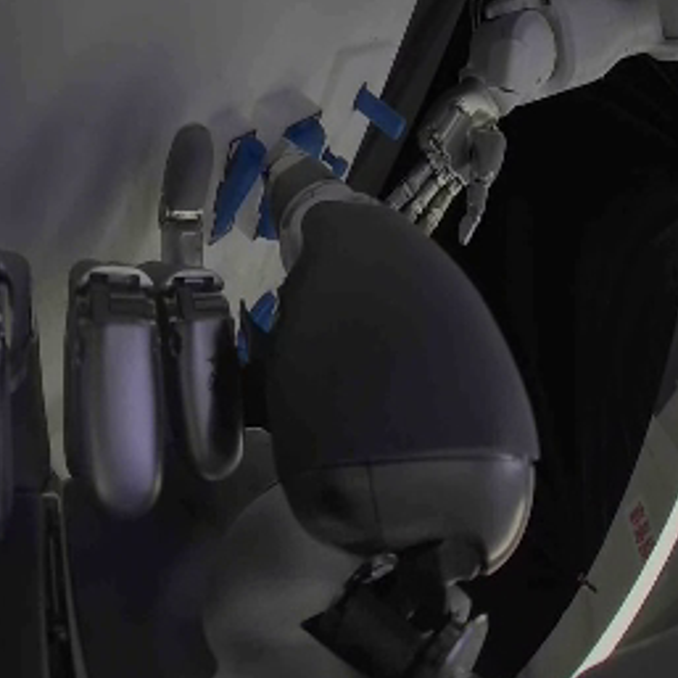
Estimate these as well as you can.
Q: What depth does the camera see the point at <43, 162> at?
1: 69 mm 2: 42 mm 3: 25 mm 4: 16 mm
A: 1
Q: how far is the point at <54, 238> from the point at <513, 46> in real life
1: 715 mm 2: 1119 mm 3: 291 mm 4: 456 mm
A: 4
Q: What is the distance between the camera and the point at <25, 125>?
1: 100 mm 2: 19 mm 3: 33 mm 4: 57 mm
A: 4
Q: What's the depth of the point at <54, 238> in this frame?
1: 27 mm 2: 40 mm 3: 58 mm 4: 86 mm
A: 4
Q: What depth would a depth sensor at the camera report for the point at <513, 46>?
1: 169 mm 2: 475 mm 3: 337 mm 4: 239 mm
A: 3
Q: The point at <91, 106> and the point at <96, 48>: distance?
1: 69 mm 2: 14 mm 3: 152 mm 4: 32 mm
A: 2
